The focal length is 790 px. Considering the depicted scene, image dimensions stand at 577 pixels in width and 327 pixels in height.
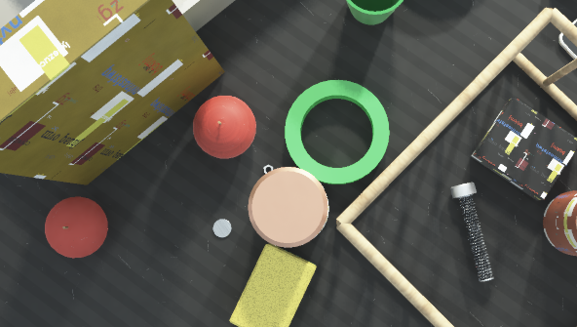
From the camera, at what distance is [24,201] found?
2.814ft

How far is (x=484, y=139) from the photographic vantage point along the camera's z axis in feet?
2.650

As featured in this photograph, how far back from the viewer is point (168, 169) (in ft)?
2.793

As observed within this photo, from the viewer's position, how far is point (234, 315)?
0.796 m

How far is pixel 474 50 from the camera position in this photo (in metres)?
0.841

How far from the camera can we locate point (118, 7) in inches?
21.56

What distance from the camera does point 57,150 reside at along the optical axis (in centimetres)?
68.6

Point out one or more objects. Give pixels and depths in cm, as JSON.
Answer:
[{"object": "box", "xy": [70, 77], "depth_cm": 56.7}]

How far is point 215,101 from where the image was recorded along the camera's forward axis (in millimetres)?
803
